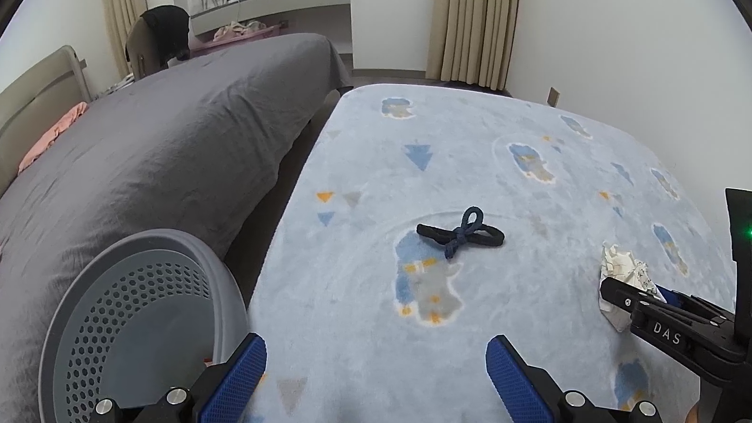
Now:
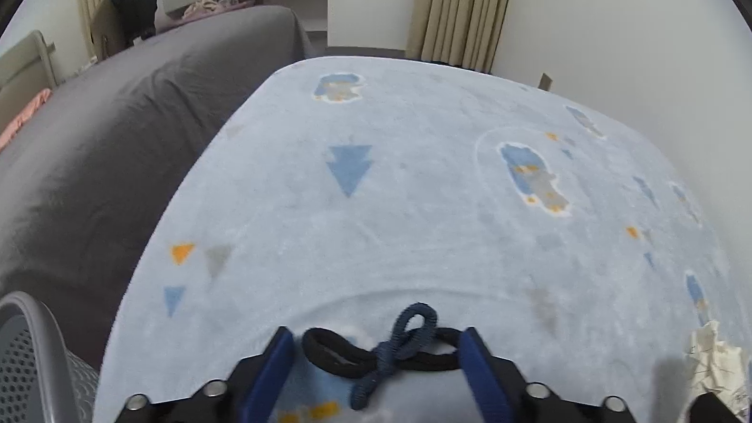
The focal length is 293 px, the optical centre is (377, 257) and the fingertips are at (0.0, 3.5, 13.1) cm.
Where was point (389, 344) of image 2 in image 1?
[461, 227]
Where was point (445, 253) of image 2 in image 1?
[480, 197]
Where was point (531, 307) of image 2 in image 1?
[531, 224]
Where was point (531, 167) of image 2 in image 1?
[529, 157]
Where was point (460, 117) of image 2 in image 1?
[482, 128]
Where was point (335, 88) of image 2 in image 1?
[395, 108]
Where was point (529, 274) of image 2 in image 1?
[528, 209]
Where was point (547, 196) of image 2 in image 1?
[540, 172]
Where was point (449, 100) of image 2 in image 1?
[474, 116]
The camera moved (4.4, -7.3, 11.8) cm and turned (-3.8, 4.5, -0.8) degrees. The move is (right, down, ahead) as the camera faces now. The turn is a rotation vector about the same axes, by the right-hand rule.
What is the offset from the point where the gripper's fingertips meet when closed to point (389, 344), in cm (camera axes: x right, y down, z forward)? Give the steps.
Same point in image 1: (461, 227)
Lens distortion: small
Without the rotation = (461, 227) rotated by (3.8, -4.5, 0.8) degrees = (438, 209)
Shift in y = 209 − 344 = -135 px
Pixels from centre = 209 − 257 = -48 px
Depth = (focal length × move down − pixels from centre × move ahead) / shift = (293 × (-7.3) − (-48) × 11.8) / (-135) = (-2138.9 − (-566.4)) / (-135) = -1572.5 / (-135) = 11.6 cm
Right of the camera ≈ 0.5 cm
Down from the camera ≈ 3.6 cm
From the fingertips = (right, down, depth) − fingertips = (0.5, 3.6, 11.6) − (0.0, 3.5, 13.1) = (0.5, 0.1, -1.5) cm
Would the fingertips close on that exact spot? yes
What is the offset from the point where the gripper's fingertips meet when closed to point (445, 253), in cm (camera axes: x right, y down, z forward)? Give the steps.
Same point in image 1: (480, 197)
Lens distortion: small
Without the rotation = (480, 197) rotated by (3.8, -4.5, 0.8) degrees = (457, 179)
Shift in y = 179 − 253 = -74 px
Pixels from centre = 179 − 257 = -78 px
Depth = (focal length × move down − pixels from centre × move ahead) / shift = (293 × (-7.3) − (-78) × 11.8) / (-74) = (-2138.9 − (-920.4)) / (-74) = -1218.5 / (-74) = 16.5 cm
Right of the camera = (x − centre x) × depth / focal length = (445 − 377) × 16.5 / 293 = 3.8 cm
Down from the camera = (y − centre y) × depth / focal length = (253 − 257) × 16.5 / 293 = -0.2 cm
From the fingertips = (right, down, depth) − fingertips = (3.8, -0.2, 16.5) − (0.0, 3.5, 13.1) = (3.8, -3.7, 3.4) cm
Would the fingertips close on that exact spot? no
